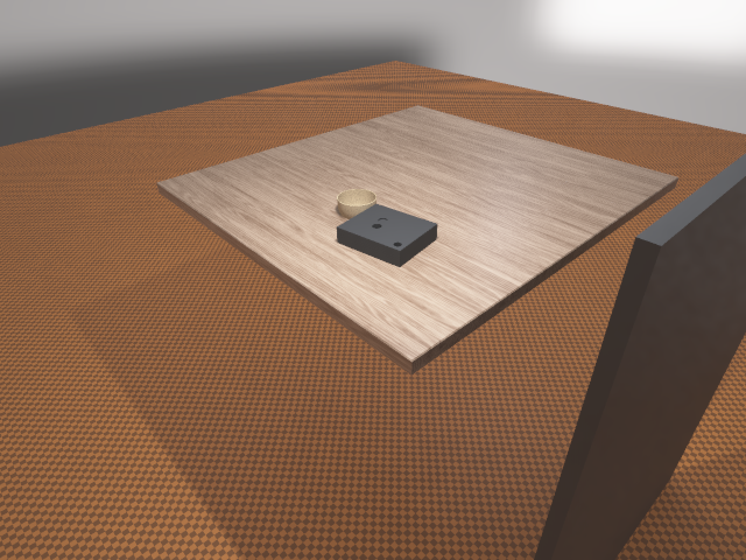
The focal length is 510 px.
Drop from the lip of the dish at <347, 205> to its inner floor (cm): 3.3
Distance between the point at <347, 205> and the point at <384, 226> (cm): 12.0
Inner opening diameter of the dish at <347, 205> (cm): 8.1
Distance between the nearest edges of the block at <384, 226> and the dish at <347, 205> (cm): 0.9
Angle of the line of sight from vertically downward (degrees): 56
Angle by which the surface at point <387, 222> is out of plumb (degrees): 87
